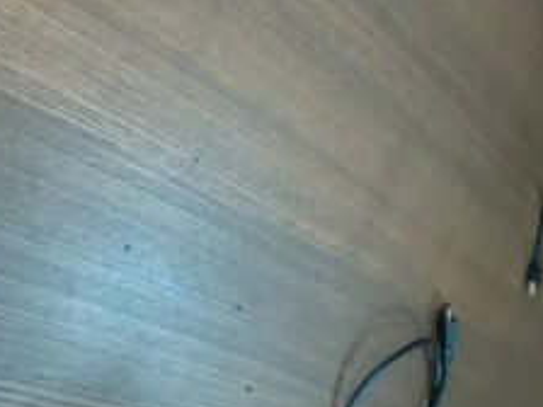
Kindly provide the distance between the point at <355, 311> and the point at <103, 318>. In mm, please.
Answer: 215 millimeters
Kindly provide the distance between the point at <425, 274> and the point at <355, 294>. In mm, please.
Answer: 85 millimeters
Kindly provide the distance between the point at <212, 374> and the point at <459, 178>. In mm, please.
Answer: 267 millimeters
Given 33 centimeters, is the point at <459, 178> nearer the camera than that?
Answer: No
